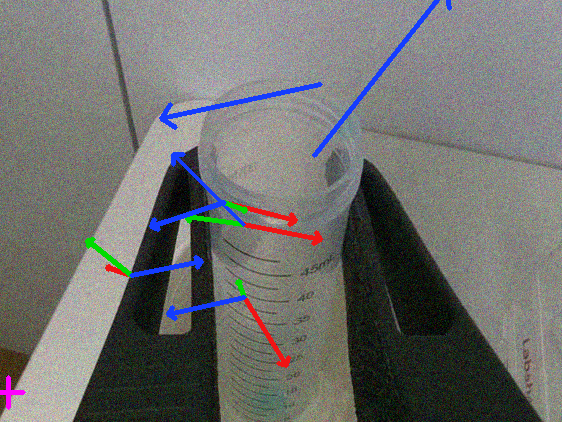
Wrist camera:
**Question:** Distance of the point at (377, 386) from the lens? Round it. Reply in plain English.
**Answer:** It's roughly 8 centimetres from the lens.

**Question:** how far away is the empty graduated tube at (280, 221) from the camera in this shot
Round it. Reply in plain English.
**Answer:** Close to 11 centimetres.

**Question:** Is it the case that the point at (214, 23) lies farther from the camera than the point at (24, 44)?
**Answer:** No.

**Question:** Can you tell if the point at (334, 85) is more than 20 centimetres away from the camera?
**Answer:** Yes.

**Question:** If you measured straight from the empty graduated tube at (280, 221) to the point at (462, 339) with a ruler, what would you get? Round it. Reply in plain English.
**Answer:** Around 4 centimetres, point to point.

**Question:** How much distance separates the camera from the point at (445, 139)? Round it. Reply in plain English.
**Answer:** It's about 32 centimetres away.

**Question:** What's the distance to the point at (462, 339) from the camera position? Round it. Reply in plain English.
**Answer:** The depth is 8 centimetres.

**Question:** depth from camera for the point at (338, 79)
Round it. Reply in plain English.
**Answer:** Around 30 centimetres.

